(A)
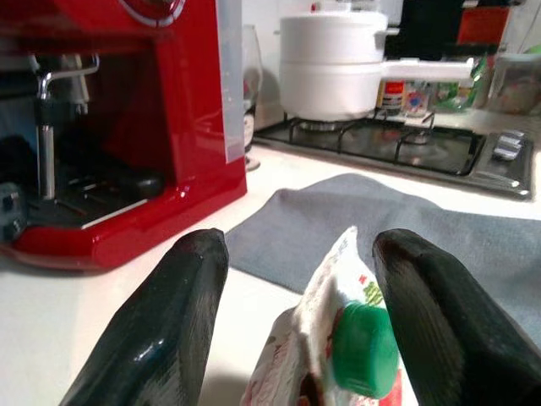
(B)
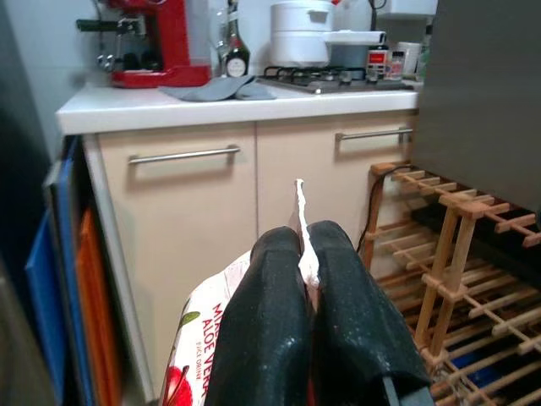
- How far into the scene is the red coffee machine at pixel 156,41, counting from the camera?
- Approximately 87.7 cm
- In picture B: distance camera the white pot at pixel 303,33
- Approximately 94.5 cm
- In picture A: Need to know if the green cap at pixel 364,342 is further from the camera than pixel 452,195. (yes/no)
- No
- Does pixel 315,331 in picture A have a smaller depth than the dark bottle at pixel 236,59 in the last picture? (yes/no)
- Yes
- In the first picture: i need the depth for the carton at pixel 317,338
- Approximately 10.1 cm
